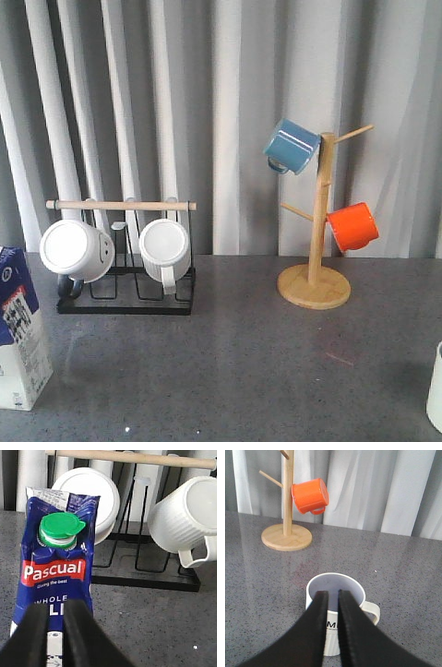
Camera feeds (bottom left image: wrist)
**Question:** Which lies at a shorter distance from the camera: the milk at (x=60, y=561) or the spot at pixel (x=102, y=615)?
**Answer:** the milk at (x=60, y=561)

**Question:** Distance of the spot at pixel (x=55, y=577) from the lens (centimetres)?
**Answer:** 29.0 cm

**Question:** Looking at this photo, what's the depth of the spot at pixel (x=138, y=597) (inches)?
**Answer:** 21.2 in

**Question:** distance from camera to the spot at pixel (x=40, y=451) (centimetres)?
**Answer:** 61.2 cm

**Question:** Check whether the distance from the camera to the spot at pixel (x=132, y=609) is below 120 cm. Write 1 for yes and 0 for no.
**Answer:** 1

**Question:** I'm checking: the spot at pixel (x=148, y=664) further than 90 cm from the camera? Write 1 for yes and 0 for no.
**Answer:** 0

